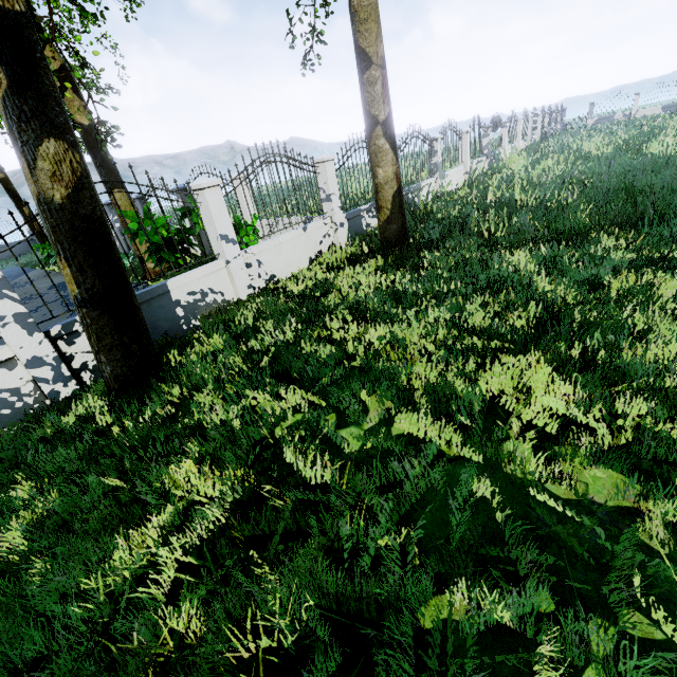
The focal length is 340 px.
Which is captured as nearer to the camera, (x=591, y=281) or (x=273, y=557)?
(x=273, y=557)

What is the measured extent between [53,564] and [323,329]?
3566 mm

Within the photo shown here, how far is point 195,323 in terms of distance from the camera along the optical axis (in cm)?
613

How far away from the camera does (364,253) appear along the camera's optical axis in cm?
747

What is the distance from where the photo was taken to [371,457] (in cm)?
318

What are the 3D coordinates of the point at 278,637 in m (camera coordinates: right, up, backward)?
(-0.35, -1.73, -1.96)

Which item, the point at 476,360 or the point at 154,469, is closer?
the point at 154,469

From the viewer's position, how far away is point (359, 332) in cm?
473

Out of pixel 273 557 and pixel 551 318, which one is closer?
pixel 273 557

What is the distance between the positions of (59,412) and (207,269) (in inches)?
121

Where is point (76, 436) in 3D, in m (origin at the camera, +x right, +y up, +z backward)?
(-2.88, -1.08, -3.72)

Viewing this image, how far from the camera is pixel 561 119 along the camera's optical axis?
1284 inches

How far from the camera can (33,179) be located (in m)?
3.30

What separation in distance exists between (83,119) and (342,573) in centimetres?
1305

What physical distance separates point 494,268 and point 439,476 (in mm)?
4342

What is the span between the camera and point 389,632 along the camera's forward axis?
5.57 ft

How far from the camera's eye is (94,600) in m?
2.13

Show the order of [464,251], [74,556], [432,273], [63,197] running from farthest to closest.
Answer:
1. [464,251]
2. [432,273]
3. [63,197]
4. [74,556]

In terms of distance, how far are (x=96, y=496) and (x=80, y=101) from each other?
11.7 meters

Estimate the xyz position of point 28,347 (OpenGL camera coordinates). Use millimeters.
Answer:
(-3912, -113, -4266)

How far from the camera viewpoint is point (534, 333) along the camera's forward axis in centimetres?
374

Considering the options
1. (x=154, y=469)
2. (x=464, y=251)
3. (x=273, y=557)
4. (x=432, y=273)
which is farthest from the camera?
(x=464, y=251)

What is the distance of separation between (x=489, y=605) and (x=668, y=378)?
7.92ft
